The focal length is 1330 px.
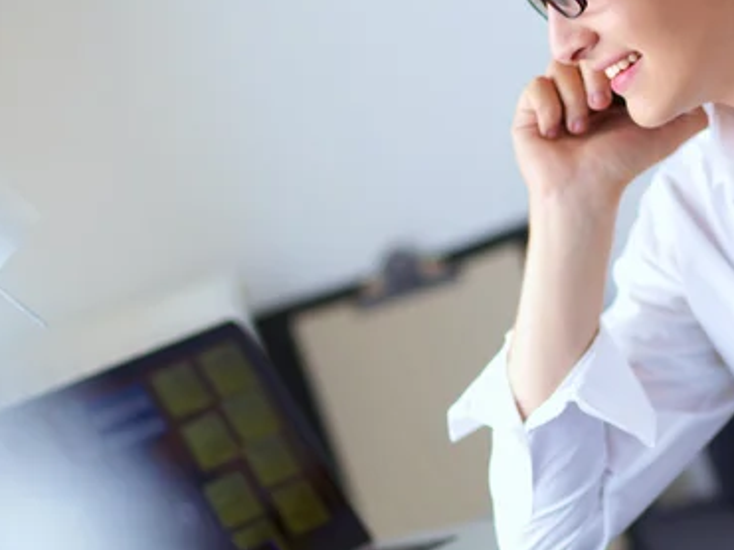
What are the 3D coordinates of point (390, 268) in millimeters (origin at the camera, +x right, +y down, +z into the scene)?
(38, -11, 2116)

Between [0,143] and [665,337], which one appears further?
[0,143]

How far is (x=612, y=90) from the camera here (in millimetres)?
1350

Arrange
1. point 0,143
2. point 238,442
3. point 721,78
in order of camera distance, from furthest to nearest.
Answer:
1. point 0,143
2. point 238,442
3. point 721,78

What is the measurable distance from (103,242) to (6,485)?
0.55m

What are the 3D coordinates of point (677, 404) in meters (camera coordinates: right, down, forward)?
(0.33, 0.14, 1.41)

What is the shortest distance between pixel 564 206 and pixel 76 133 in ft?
2.90

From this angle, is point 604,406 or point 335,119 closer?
point 604,406

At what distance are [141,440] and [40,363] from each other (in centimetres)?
30

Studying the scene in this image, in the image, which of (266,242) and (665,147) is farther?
(266,242)

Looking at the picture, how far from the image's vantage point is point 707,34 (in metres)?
1.25

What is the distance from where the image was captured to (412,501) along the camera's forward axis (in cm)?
215

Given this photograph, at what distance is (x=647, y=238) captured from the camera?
57.1 inches

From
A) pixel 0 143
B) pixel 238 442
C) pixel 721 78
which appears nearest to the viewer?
pixel 721 78

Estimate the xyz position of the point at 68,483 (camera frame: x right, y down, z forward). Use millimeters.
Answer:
(-336, 235, 1505)

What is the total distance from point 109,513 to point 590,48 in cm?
74

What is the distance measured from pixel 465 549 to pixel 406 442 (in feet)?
2.27

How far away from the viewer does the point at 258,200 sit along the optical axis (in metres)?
2.05

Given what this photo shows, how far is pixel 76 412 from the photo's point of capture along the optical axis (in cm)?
154

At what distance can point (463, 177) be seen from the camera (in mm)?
2139

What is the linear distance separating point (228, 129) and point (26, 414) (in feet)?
2.14

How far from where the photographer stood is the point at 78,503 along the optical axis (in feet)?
4.87

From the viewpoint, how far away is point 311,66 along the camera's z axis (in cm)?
203
